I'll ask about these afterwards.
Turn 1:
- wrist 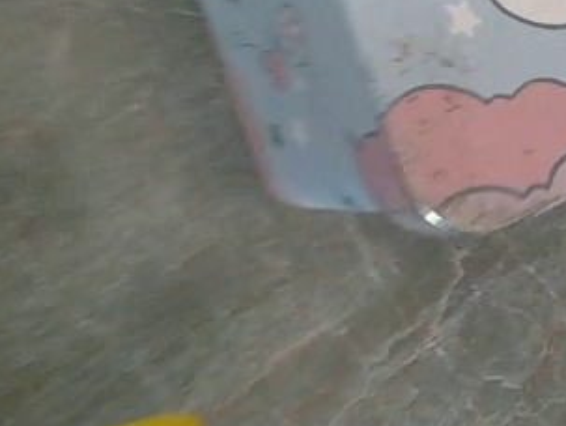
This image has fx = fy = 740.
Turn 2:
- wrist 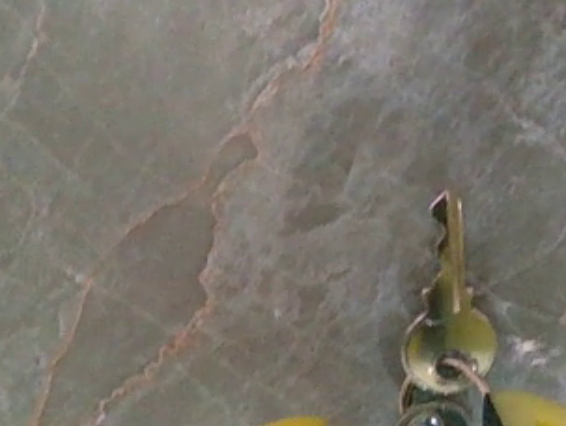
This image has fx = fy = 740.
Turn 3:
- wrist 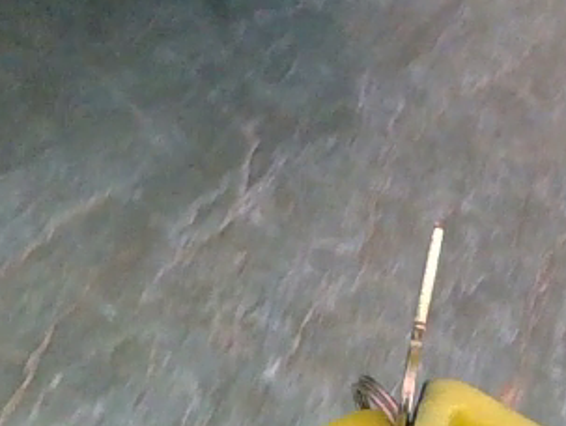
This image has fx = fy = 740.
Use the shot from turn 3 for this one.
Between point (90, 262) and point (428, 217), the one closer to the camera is point (90, 262).
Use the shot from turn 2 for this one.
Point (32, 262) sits 12.3cm from the camera.
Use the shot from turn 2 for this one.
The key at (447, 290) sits 10.5cm from the camera.
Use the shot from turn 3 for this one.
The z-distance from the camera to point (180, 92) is 18.4cm.
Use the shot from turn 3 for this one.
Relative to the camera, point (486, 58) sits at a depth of 25.9cm.
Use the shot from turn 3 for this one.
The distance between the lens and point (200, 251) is 16.7cm.
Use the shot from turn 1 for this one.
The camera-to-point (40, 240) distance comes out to 16.1cm.
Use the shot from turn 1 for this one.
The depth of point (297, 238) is 17.9cm.
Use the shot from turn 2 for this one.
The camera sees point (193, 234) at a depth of 11.3cm.
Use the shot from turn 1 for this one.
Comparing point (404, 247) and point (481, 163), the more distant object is point (404, 247).
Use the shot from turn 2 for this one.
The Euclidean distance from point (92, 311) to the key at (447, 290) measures 5.7cm.
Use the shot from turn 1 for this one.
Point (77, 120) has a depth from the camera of 16.2cm.
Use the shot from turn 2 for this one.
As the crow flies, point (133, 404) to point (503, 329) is 6.2cm.
